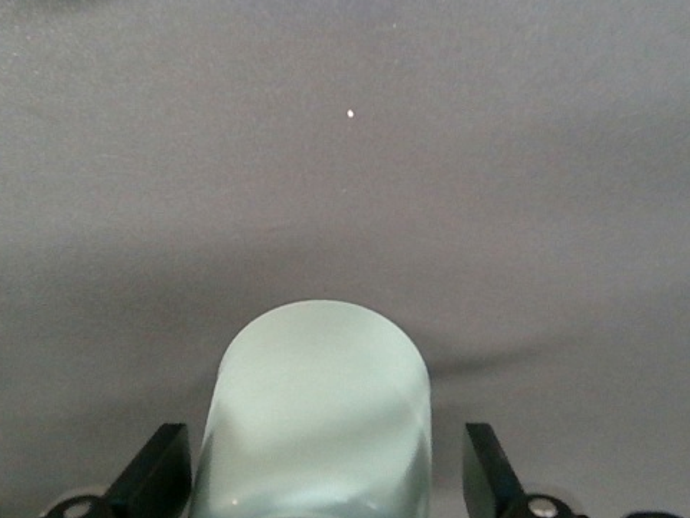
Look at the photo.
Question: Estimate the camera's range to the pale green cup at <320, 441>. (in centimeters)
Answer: I'd say 12 centimeters.

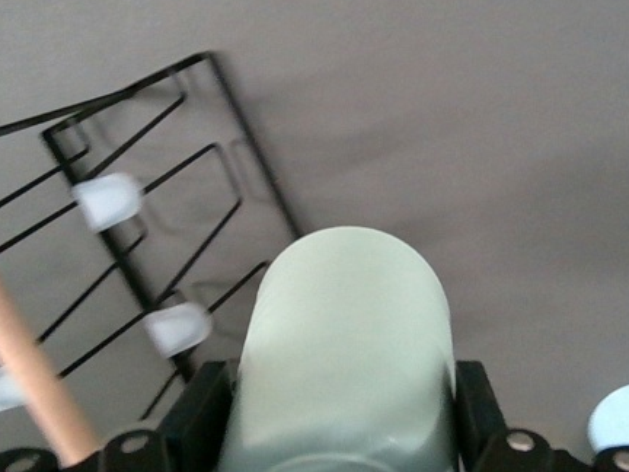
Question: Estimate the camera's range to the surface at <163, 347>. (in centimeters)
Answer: I'd say 26 centimeters.

